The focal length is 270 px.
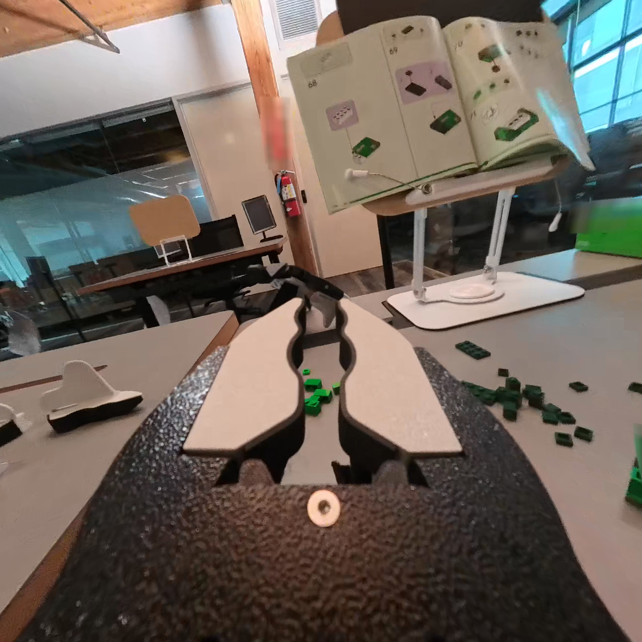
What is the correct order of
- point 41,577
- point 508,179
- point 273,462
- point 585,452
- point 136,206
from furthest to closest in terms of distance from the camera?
1. point 136,206
2. point 508,179
3. point 585,452
4. point 41,577
5. point 273,462

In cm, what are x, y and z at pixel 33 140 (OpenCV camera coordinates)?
(-343.0, -214.6, 321.1)

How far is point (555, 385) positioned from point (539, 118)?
0.922 ft

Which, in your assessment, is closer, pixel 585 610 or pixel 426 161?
pixel 585 610

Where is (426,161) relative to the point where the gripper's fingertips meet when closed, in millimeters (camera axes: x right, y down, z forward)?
(119, -172, 161)

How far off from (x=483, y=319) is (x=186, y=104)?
161.20 inches

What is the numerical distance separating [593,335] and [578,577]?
31.9 cm

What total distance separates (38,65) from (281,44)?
257.1 cm

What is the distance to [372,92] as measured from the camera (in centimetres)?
30.0

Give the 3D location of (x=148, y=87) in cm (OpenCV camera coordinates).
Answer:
(-189.8, -258.0, 297.1)

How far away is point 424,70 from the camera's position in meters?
0.299

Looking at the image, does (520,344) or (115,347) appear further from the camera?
(115,347)

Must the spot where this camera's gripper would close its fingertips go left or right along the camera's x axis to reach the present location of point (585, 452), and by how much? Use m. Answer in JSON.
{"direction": "right", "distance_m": 0.159}

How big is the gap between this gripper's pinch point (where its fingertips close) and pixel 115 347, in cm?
48.9

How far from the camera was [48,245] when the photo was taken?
3.636 meters

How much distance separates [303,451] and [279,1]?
4271mm

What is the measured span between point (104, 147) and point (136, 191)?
543 millimetres

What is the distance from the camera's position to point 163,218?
5.126 feet

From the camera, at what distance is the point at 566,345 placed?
261mm

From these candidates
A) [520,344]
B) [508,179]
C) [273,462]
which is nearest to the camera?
[273,462]

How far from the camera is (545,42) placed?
35.8 centimetres

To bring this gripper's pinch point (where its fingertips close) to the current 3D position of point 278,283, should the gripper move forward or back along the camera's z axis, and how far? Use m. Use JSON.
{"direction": "forward", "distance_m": 0.258}

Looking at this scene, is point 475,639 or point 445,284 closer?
point 475,639

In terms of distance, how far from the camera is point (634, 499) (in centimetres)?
13.2

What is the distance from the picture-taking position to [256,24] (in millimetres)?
1898

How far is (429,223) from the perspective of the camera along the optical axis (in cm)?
360.8

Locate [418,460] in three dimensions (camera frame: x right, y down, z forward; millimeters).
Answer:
(22, 32, 62)
